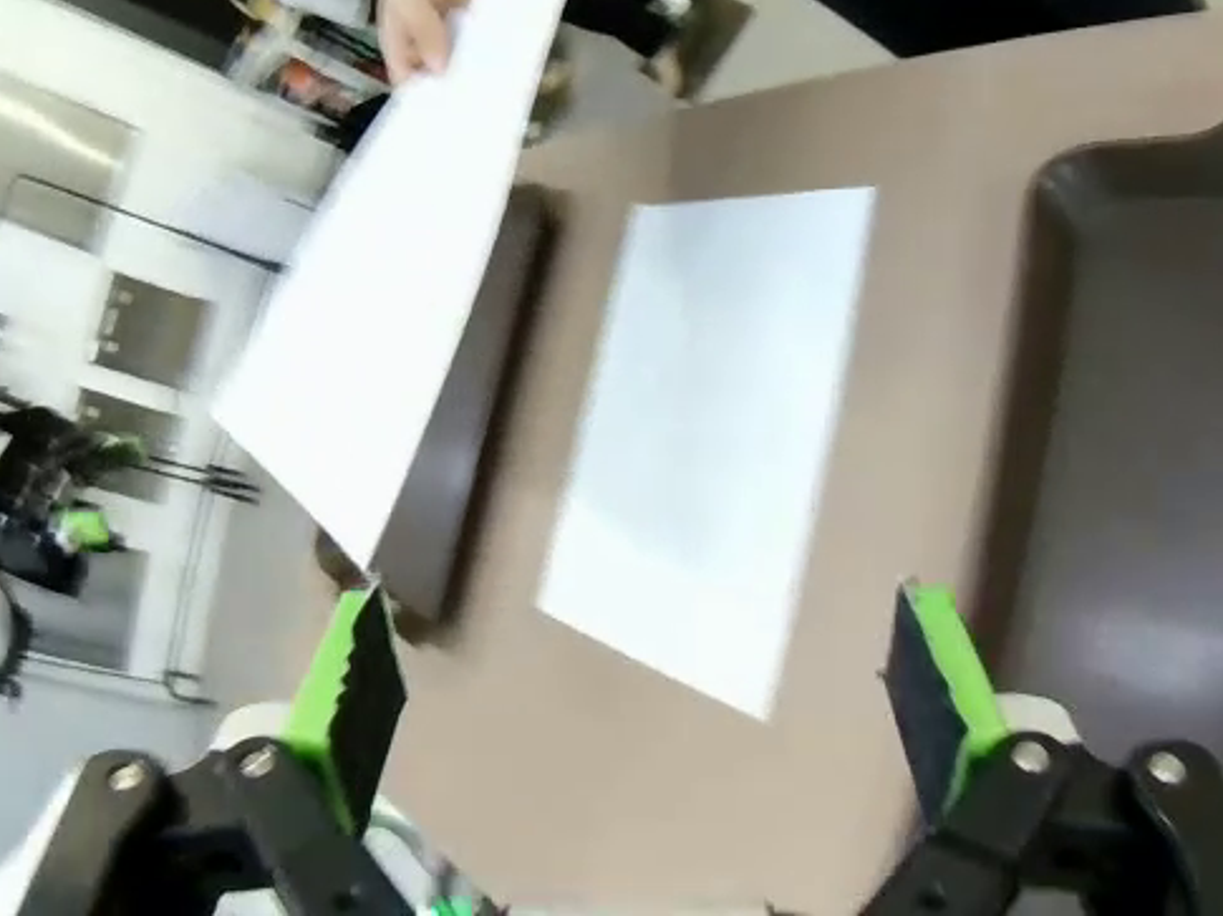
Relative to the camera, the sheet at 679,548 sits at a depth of 53cm.
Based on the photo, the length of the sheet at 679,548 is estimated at 29cm.
